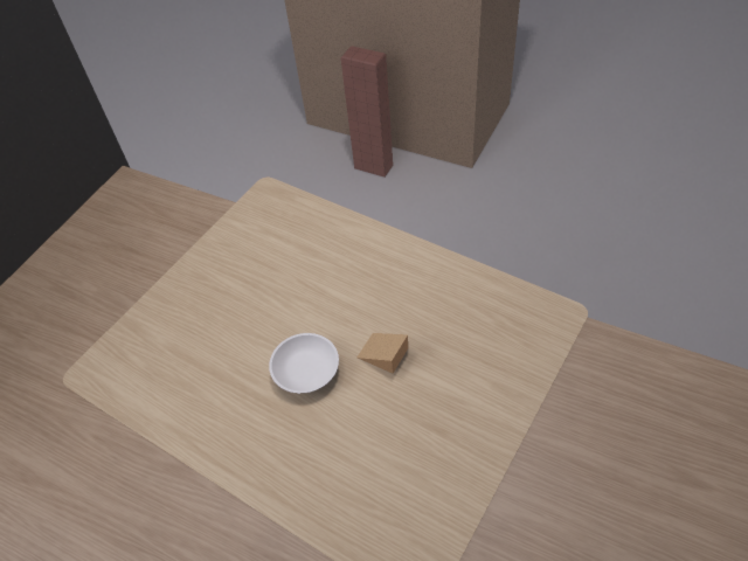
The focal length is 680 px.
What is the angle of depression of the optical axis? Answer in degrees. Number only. 51
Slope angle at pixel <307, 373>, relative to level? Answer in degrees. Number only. 0
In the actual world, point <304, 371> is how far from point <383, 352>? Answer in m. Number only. 0.101
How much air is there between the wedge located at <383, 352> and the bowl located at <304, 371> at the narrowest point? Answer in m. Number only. 0.028
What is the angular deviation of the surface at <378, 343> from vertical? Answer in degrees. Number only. 60
